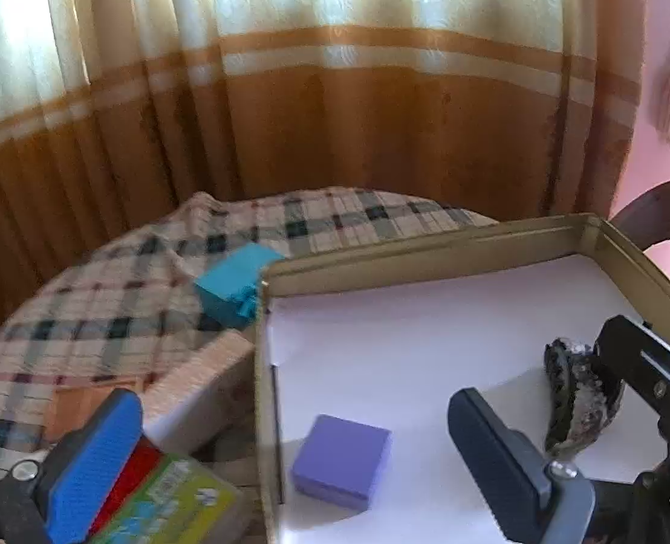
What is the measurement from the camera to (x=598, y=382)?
15.6cm

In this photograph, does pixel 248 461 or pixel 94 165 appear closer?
pixel 248 461

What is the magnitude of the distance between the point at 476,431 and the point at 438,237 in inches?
7.04

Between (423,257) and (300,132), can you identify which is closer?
(423,257)

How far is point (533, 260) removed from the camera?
27.7 centimetres

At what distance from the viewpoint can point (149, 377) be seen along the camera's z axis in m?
0.224

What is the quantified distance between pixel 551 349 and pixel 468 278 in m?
0.097

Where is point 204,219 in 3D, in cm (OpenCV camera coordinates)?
(-13.4, -5.6, 36.4)

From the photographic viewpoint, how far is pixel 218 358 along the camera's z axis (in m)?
0.184

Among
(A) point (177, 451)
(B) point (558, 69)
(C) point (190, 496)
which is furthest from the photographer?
(B) point (558, 69)

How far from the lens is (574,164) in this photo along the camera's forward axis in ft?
1.412

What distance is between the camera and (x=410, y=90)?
1.586 feet

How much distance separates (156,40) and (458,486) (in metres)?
0.692

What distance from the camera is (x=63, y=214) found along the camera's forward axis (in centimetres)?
74.6

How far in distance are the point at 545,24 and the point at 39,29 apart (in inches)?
35.46

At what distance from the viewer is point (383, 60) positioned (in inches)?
18.54

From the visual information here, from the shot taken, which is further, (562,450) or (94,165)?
(94,165)

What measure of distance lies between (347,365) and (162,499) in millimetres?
130

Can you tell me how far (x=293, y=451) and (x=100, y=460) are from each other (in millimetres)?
120

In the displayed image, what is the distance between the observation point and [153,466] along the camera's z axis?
152 mm

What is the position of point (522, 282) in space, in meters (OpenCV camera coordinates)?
(0.148, 0.007, 0.264)

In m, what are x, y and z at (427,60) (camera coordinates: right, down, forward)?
(0.133, -0.286, 0.435)

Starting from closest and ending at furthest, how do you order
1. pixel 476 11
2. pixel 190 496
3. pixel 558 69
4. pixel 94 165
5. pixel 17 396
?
pixel 190 496
pixel 17 396
pixel 558 69
pixel 476 11
pixel 94 165
